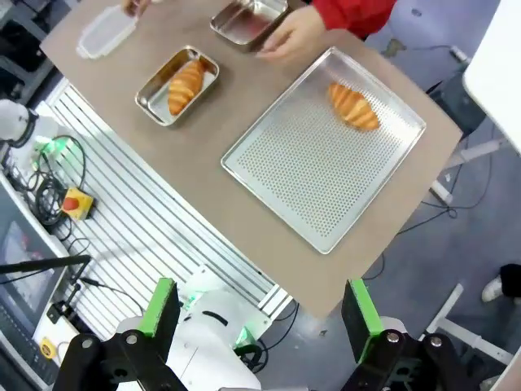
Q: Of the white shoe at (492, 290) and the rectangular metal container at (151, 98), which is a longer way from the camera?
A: the white shoe
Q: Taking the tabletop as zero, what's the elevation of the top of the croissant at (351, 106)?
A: 0.050 m
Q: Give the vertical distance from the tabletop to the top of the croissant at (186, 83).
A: 0.046 m
